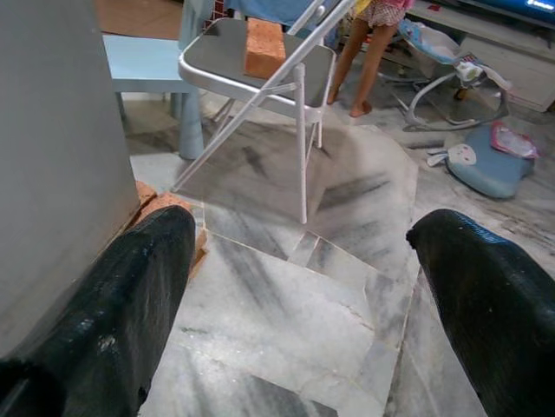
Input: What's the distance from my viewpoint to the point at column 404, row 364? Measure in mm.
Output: 876
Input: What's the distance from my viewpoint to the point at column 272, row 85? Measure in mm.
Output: 795
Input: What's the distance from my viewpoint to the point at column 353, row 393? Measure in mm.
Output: 814
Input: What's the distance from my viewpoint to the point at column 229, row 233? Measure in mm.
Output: 1046
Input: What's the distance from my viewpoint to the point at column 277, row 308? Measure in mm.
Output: 915
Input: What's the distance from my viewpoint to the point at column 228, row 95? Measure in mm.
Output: 857
